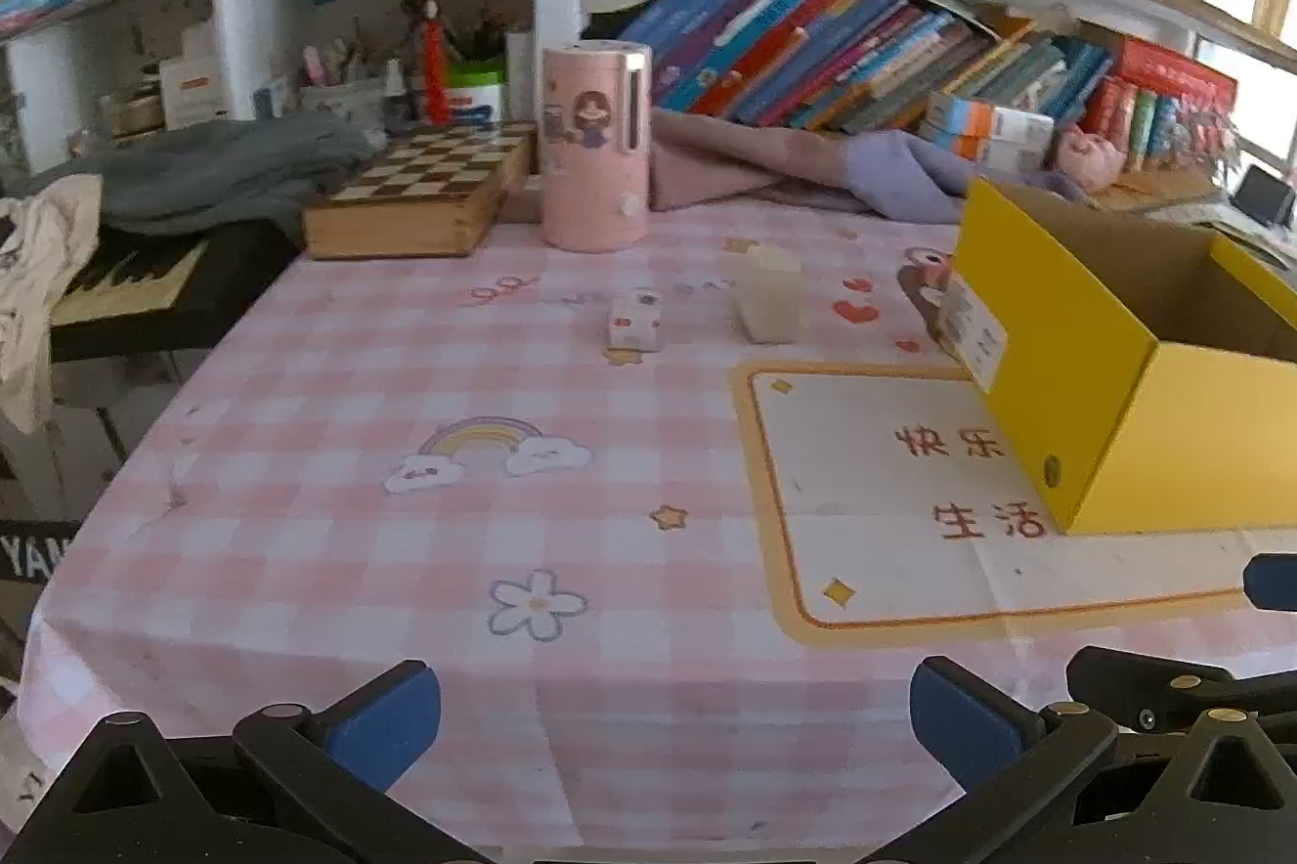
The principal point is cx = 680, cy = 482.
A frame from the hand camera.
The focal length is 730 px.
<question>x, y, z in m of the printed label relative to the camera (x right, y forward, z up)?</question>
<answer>[0.194, 0.445, 0.104]</answer>
